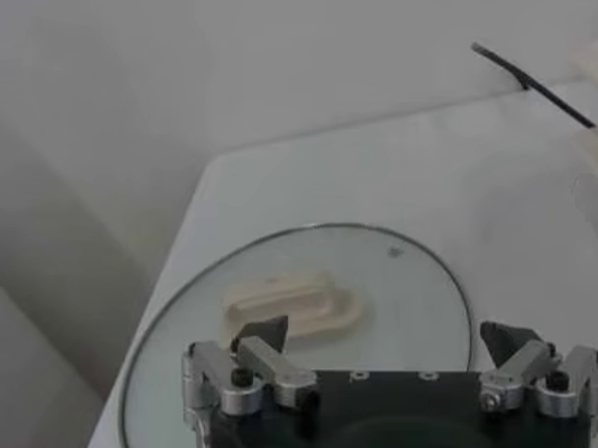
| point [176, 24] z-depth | 59.4 cm |
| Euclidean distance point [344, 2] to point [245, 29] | 12.5 cm |
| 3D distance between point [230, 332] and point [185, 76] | 38.6 cm |
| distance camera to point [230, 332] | 37.4 cm |
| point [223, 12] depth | 58.2 cm |
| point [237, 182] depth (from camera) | 61.7 cm |
